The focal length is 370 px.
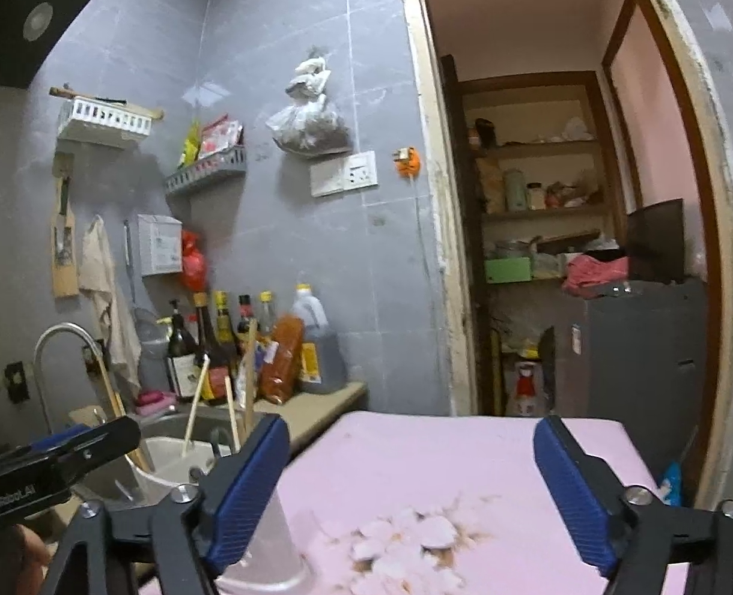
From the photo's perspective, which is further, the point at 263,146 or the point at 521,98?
the point at 521,98

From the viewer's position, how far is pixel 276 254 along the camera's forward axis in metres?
0.956

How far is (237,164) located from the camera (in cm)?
93.4

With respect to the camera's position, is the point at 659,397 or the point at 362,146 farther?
the point at 659,397

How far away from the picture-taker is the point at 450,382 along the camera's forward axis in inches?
32.39

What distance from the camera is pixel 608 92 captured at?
150.0 cm

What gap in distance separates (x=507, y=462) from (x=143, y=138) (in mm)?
1063

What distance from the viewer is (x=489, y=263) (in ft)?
6.079

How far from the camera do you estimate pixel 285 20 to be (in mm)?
899

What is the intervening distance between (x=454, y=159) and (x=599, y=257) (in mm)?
1244

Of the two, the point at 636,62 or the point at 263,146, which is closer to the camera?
the point at 263,146

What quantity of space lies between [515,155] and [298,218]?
5.114 feet

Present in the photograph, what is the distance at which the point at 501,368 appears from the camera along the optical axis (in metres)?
1.822

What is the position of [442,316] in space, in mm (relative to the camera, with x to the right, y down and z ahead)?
(170, 43, 817)

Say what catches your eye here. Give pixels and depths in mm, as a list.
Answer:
- holder (265, 556): 234 mm

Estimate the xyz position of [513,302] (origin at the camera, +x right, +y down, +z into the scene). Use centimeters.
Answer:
(82.5, 2.5, 197.1)

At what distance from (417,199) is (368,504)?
2.105 ft

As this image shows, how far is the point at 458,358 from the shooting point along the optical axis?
0.819 metres
